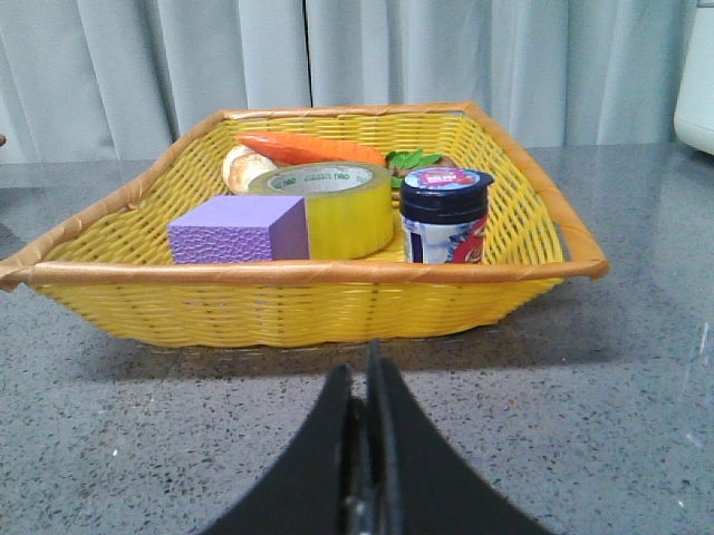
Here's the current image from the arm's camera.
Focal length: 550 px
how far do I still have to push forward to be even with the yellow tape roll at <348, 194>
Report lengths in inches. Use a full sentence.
In the pointing direction, the distance still to close between the jaws and the yellow tape roll at <348, 194> is 10.7 in.
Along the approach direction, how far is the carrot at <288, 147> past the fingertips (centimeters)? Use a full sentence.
Ignoring sideways offset, the carrot at <288, 147> is ahead of the fingertips along the gripper's axis by 40.5 cm.
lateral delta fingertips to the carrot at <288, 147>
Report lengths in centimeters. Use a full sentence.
The lateral offset of the carrot at <288, 147> from the gripper fingertips is 6.6 cm left.
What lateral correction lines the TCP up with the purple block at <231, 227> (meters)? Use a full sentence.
The lateral shift required before the jaws line up with the purple block at <231, 227> is 0.069 m left.
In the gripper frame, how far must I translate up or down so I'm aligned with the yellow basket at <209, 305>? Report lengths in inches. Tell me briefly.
It's 1.8 in down in the gripper's frame.
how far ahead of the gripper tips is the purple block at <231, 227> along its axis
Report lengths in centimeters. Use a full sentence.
The fingertips would draw even with the purple block at <231, 227> after a forward move of 17.8 cm.
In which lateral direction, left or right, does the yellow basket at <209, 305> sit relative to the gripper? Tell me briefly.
The yellow basket at <209, 305> lies to the gripper's left.
